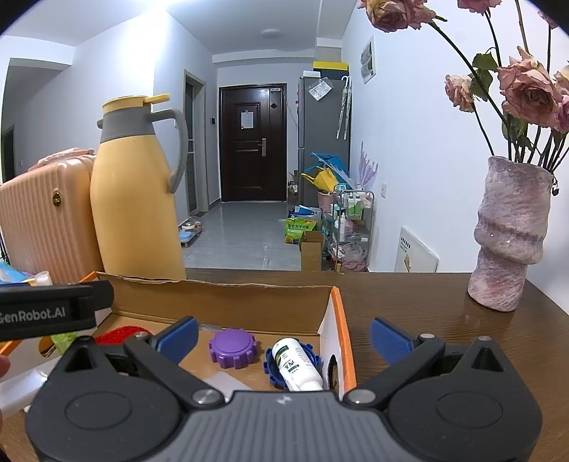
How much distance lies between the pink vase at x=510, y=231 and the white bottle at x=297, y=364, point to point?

34.5 centimeters

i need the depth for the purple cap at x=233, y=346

26.3 centimeters

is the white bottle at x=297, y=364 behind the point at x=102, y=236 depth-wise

No

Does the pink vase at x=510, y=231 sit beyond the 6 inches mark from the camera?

Yes

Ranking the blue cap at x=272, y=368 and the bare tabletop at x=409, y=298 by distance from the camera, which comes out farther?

The bare tabletop

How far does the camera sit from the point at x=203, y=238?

297.6 centimeters

